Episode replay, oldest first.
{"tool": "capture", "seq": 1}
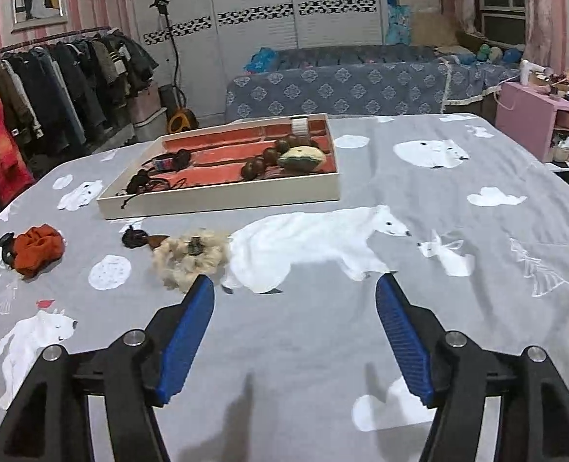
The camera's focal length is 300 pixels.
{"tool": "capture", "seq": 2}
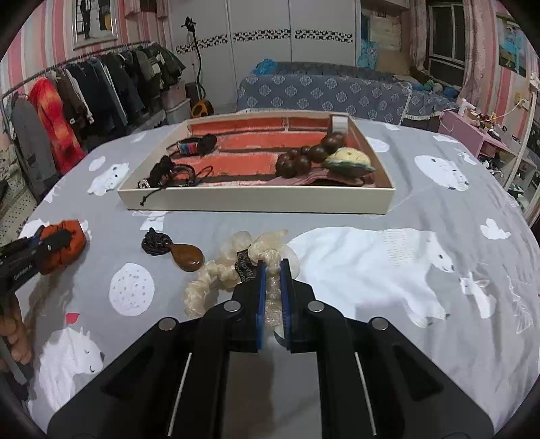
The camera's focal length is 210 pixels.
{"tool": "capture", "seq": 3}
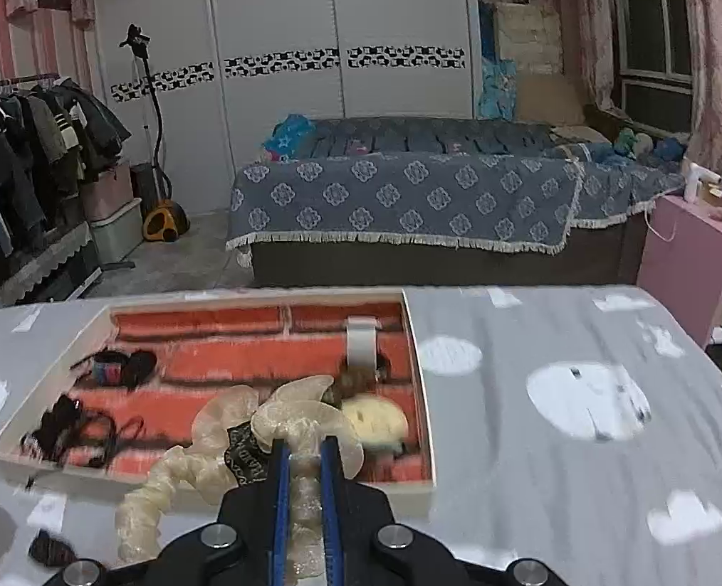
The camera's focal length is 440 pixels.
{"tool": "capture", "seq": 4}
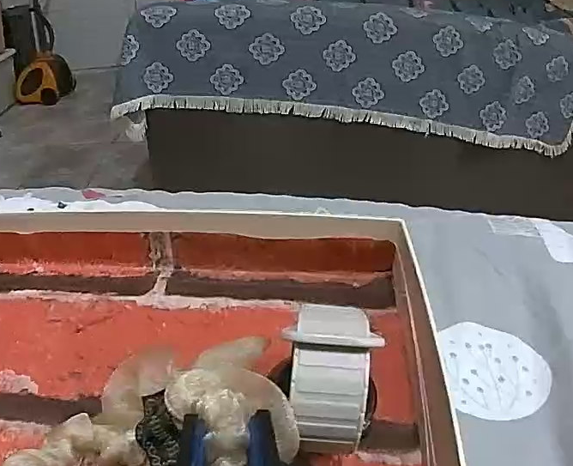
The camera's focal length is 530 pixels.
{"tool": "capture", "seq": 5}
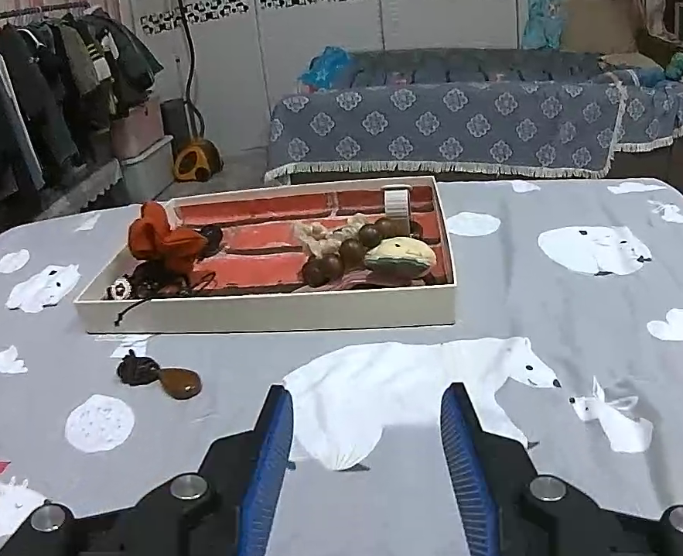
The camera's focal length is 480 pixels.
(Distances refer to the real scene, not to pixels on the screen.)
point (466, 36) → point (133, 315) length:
346.5 cm.
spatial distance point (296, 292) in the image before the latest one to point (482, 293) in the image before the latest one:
9.5 cm.
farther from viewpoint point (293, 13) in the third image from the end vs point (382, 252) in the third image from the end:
Point (293, 13) in the third image from the end.
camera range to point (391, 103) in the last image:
152.4 cm.
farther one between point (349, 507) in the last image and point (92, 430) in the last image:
Point (92, 430) in the last image.
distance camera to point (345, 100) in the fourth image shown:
132.5 cm.
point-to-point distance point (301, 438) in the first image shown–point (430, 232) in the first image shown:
21.2 cm.
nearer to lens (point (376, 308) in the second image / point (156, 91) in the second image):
Point (376, 308) in the second image.
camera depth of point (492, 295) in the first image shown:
19.0 cm.
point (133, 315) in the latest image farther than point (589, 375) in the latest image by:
10.4 cm.
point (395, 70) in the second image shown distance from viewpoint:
227.4 cm.
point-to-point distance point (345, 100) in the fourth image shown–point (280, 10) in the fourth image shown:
28.0 cm.
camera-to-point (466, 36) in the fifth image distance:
312.2 cm.
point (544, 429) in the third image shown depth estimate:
29.3 cm.
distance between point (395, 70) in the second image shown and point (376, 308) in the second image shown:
374.4 cm.
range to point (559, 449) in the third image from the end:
27.4 cm.
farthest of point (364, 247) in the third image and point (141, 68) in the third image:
Point (141, 68) in the third image.
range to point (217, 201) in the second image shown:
21.2 cm.
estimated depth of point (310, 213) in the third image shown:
149.5 cm.
